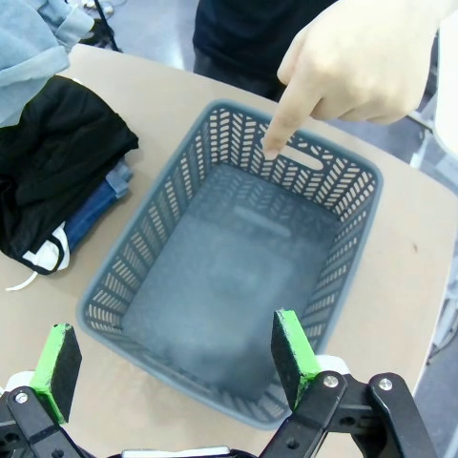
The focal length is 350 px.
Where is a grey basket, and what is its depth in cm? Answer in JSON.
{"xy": [239, 236], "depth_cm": 46.0}
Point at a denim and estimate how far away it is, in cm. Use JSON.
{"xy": [113, 188], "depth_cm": 46.1}
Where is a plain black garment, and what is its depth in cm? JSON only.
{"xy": [29, 176], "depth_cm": 43.2}
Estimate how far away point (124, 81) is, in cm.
58.1
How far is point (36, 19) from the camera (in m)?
0.243
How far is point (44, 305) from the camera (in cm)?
44.2
